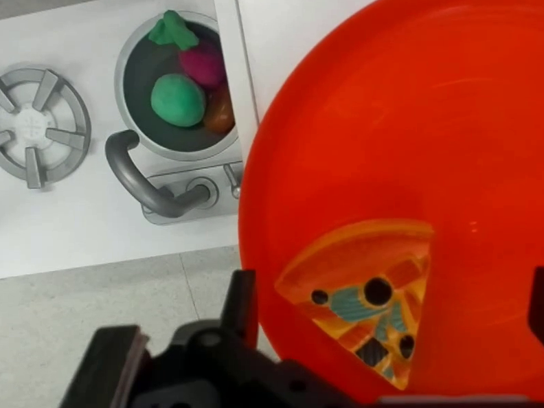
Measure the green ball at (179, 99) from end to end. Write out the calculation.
True size ≈ 6.5 cm
Opposite edges: (151, 94), (205, 105)
Apparent size = √((205 − 151)² + (105 − 94)²) = 55 px
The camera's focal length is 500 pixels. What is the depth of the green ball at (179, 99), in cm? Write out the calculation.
Depth = focal length × true size / apparent size = 500 × 6.5 / 55 = 59.1 cm
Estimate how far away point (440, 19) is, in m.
0.18
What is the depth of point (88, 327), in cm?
114.4
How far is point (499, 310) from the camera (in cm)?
20.8
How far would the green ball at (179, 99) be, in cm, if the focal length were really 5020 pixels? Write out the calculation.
Depth = focal length × true size / apparent size = 5020 × 6.5 / 55 = 593.3 cm
